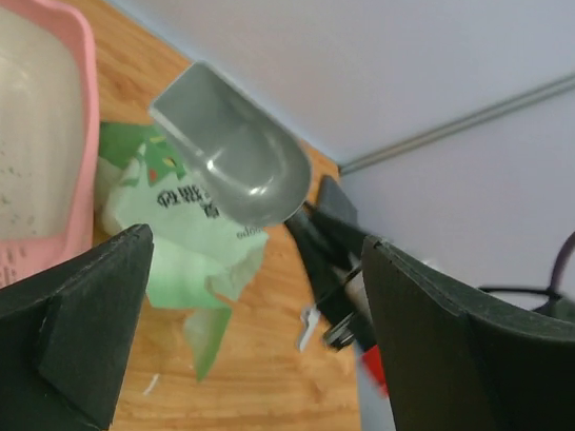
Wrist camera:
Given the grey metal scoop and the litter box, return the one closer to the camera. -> grey metal scoop
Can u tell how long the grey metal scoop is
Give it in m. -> 0.136
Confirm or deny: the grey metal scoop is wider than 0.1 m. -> No.
